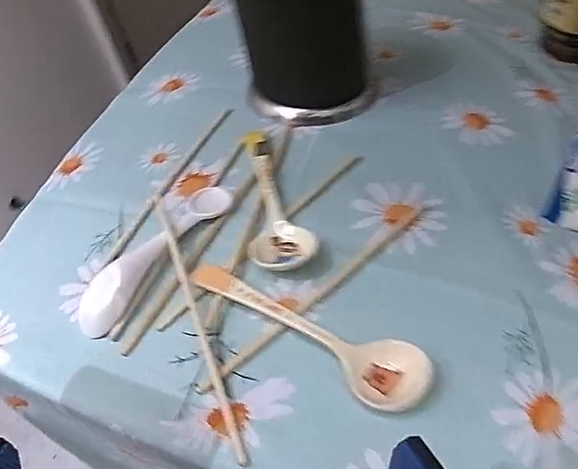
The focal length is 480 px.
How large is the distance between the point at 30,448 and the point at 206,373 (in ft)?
3.906

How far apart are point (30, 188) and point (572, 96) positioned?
1.731 meters

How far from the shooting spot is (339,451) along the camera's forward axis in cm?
22.6

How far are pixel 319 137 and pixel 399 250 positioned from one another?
4.95 inches

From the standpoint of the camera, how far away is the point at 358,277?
0.963 ft

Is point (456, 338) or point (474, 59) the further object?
point (474, 59)

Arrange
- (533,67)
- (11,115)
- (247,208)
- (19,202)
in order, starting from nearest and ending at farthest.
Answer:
(247,208) < (533,67) < (11,115) < (19,202)

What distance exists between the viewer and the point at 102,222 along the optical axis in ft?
1.156

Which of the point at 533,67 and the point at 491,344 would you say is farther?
the point at 533,67

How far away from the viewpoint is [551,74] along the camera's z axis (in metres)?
0.425

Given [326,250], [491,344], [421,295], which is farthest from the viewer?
[326,250]

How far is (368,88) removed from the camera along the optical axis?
406mm

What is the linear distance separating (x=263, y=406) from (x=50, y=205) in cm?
26.0

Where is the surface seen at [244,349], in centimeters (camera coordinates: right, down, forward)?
(-2.5, 6.6, 27.0)

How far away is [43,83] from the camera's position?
1.566 m

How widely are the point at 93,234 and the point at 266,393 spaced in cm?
18.7

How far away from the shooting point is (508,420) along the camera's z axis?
225 millimetres

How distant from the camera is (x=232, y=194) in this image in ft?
1.157

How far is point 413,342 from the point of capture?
26.2 centimetres

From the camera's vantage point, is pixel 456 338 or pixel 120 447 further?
pixel 120 447

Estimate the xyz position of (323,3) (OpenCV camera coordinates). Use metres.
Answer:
(0.031, -0.169, 0.322)

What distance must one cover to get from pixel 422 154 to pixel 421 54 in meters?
0.161

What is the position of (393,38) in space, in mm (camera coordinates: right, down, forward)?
(118, -212, 482)
